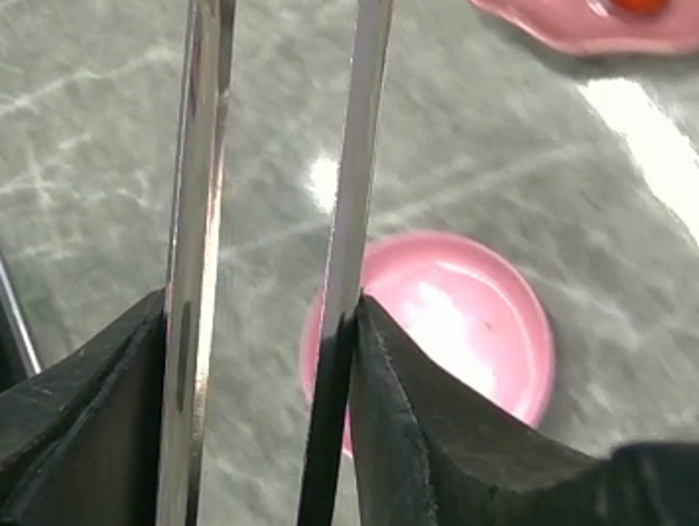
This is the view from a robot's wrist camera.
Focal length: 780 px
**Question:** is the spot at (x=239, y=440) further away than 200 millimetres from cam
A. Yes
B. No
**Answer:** A

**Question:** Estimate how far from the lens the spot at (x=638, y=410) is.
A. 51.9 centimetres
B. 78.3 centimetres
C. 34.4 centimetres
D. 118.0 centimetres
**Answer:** C

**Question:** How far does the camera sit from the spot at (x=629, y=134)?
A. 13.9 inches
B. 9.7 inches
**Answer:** A

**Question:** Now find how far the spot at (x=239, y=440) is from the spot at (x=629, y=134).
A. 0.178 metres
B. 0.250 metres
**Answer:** B

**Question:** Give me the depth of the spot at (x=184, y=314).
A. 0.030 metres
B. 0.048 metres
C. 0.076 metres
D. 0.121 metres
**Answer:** D

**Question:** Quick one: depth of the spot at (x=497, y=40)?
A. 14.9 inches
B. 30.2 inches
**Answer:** A

